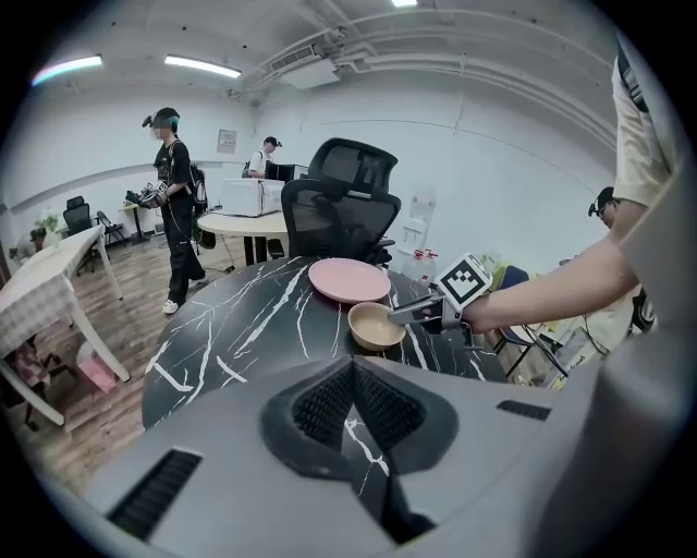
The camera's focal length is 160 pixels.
Query: please estimate depth for the point at 394,255
A rough figure will do.
Result: about 83 inches
Query: How far away does the point at 288,244 sit from the point where this was shot? A rough figure will do.
Result: about 38 inches
Query: how far between the point at 222,271 and the point at 476,330
A rough figure will do.
Result: about 89 inches
Query: What distance is the point at 408,316 from the camera at? A rough figure will do.
Result: about 11 inches
